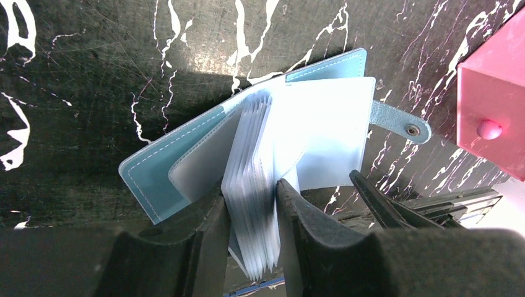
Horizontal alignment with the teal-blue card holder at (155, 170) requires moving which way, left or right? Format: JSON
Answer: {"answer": "left"}
